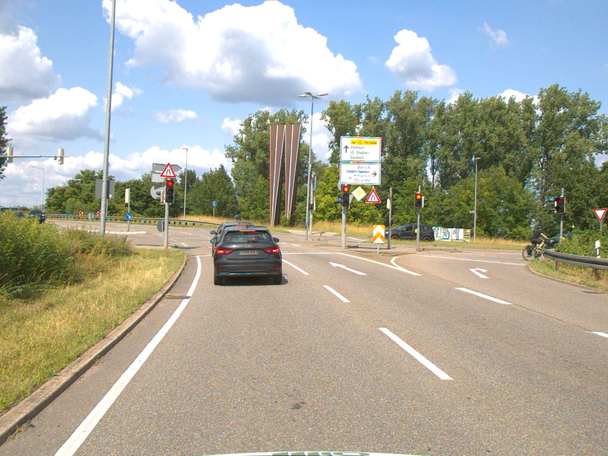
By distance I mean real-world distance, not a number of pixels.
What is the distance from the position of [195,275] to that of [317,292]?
5295 mm

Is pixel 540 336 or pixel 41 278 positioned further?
pixel 41 278

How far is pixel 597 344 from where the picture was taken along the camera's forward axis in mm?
8369

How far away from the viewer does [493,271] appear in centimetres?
2102

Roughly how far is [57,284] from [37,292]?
1.25 meters

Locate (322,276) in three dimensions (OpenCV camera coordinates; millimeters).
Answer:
(506, 1297, 17364)

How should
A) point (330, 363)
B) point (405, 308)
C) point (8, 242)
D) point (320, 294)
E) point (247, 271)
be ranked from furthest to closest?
1. point (247, 271)
2. point (320, 294)
3. point (405, 308)
4. point (8, 242)
5. point (330, 363)

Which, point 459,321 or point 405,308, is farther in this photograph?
point 405,308

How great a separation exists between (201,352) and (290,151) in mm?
67229

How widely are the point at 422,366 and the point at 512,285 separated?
10.4 meters

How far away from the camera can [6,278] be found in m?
9.20

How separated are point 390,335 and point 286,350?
5.64 ft

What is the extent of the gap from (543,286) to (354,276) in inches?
198

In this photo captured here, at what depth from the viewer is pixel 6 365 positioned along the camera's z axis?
19.1ft

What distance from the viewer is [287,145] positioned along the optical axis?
73858mm

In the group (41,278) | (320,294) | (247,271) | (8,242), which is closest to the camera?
(8,242)

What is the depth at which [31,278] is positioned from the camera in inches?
418

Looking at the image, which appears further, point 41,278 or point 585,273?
point 585,273

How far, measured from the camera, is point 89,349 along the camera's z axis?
6.92 meters

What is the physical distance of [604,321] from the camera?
34.5 feet

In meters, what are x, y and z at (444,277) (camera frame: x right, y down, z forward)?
(4.01, 1.35, 17.64)

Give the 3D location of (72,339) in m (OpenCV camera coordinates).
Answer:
(-2.73, 1.26, 7.16)

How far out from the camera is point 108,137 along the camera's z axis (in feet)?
65.0
